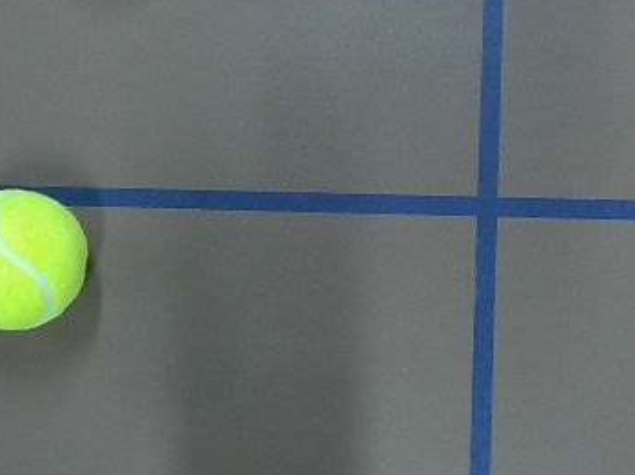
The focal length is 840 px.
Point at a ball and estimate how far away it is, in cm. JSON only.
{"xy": [13, 258], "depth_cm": 37.8}
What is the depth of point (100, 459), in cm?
42.8
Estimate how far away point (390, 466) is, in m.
0.414
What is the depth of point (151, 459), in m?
0.426
